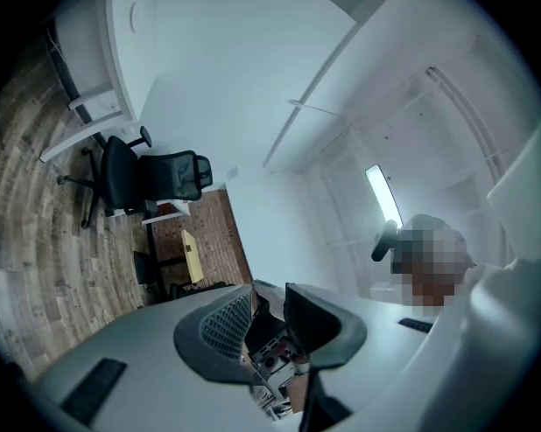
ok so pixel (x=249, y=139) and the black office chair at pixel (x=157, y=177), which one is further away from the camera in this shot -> pixel (x=249, y=139)
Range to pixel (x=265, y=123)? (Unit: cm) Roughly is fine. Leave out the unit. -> 158
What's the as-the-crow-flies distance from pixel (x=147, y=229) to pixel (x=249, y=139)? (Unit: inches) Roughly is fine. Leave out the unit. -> 87
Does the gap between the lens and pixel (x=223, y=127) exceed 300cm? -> no
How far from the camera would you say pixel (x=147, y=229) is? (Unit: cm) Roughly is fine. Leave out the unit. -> 175
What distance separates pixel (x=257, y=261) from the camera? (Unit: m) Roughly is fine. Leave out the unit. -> 2.25
